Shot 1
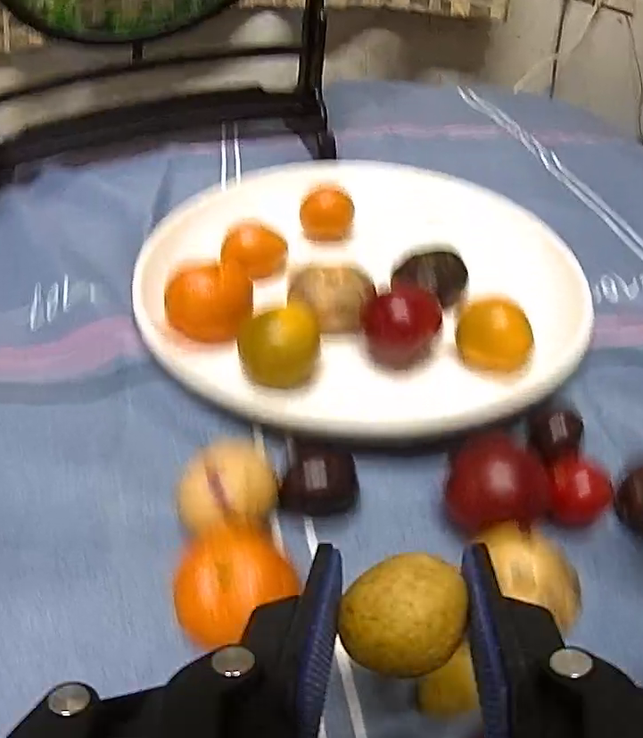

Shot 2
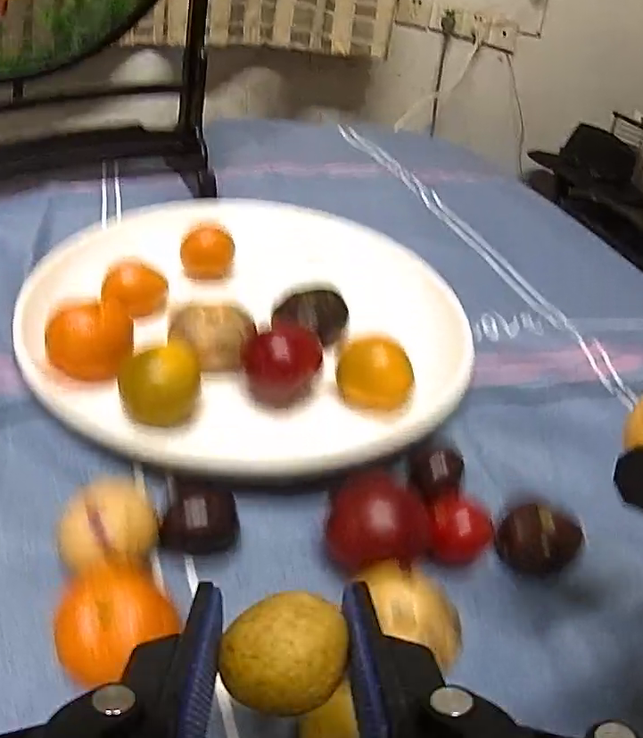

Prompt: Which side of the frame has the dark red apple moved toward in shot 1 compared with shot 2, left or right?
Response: Right

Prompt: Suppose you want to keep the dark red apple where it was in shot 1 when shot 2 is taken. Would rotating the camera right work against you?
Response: Yes

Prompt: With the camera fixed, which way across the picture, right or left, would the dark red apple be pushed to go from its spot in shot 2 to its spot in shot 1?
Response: Right

